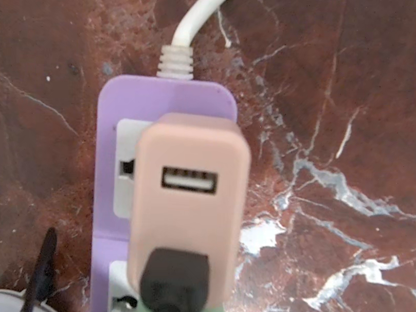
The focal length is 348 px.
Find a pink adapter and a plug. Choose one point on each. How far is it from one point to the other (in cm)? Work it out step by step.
Pink adapter: at (186, 199), depth ≈ 7.8 cm
Plug: at (175, 278), depth ≈ 7.2 cm
Difference in the image plane ≈ 1.5 cm
Depth difference = 7.8 - 7.2 = 0.6 cm
Straight-line distance = √(difference in the image plane² + depth difference²) = √(1.5² + 0.6²) = 1.6 cm
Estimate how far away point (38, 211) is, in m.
0.165
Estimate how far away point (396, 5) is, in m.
0.135
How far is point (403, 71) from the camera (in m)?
0.139
